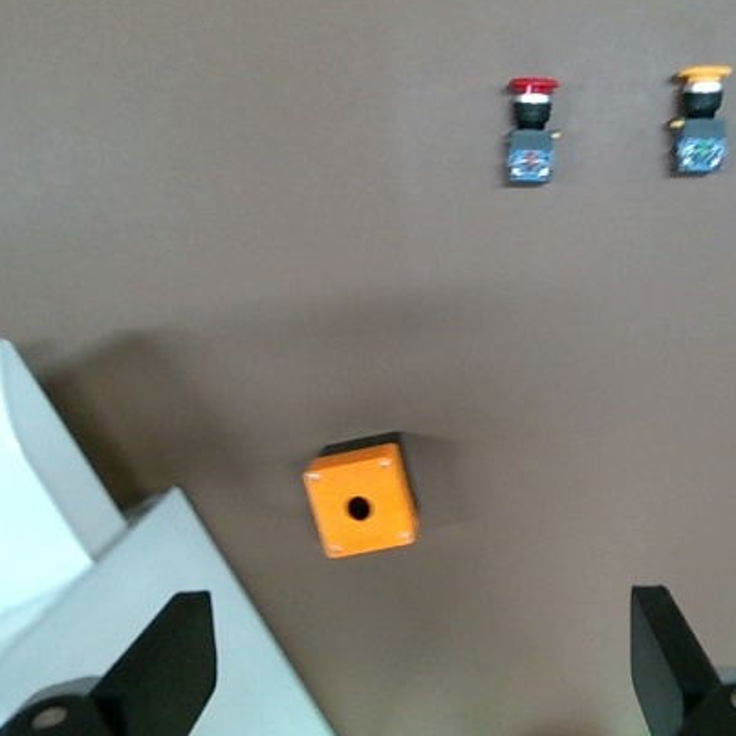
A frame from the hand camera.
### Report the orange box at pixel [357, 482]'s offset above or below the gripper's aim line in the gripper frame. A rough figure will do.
4 in down.

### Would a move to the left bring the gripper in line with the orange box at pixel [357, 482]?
Yes.

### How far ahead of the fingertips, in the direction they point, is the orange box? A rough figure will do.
16 in.

